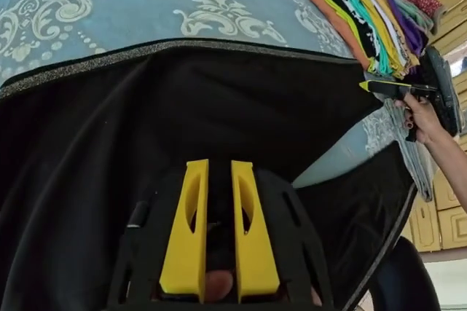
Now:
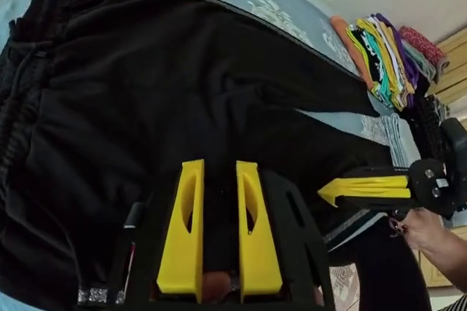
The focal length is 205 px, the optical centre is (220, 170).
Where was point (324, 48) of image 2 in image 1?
[300, 34]
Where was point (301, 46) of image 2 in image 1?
[268, 54]
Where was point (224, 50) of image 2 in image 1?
[136, 161]
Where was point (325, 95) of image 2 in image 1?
[312, 128]
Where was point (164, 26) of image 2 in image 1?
[38, 171]
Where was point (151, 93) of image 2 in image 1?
[65, 306]
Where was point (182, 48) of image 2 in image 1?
[71, 204]
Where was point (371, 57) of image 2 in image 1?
[361, 27]
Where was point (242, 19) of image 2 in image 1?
[163, 60]
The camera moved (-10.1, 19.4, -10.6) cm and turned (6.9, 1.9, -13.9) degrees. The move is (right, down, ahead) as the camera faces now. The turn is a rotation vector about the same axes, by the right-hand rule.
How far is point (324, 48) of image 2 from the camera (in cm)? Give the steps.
In image 1: (300, 34)
Lens distortion: too large to triangulate
Depth by eye ~ 59.8 cm
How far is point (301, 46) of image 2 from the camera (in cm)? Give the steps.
In image 1: (268, 54)
Lens distortion: too large to triangulate
Depth by eye ~ 48.4 cm
